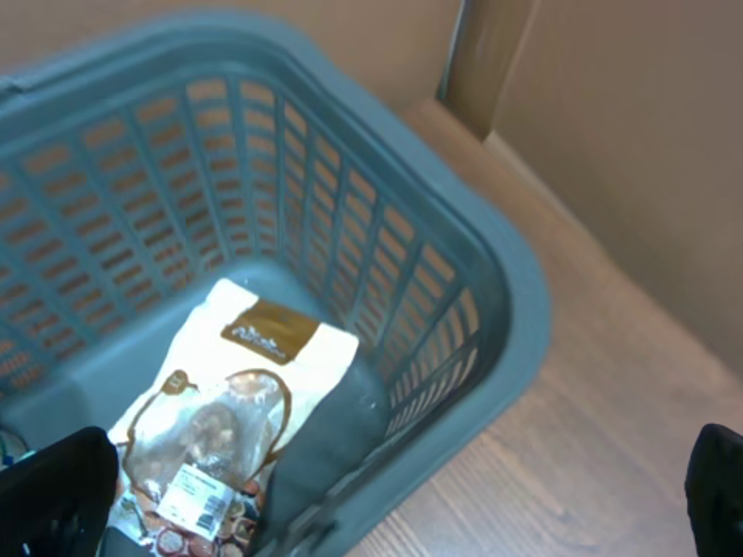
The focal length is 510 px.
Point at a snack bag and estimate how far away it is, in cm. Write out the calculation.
Pixel: (257, 361)
Edges: (152, 387), (277, 457)
Apparent size = sqrt((277 - 152)^2 + (457 - 387)^2) = 143 px
True size: about 12.1 cm
Distance from the camera = focal length * true size / apparent size = 510 * 12.1 / 143 = 43.2 cm
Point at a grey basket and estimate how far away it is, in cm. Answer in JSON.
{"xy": [175, 161], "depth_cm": 34.7}
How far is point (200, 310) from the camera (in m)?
0.455
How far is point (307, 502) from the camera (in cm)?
40.4
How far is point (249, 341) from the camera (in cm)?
43.1
